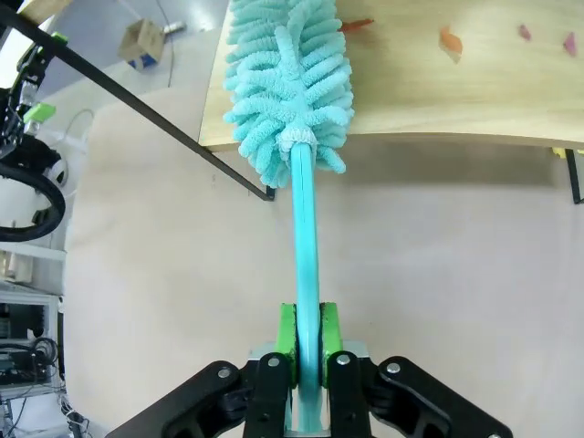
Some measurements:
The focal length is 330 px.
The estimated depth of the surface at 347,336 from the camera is 13.9 in.
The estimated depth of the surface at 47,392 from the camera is 54.6 in.
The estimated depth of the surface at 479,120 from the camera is 7.9 in.
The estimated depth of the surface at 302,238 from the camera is 5.4 in.
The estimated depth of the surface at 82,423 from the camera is 58.6 in.
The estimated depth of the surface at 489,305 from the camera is 12.3 in.
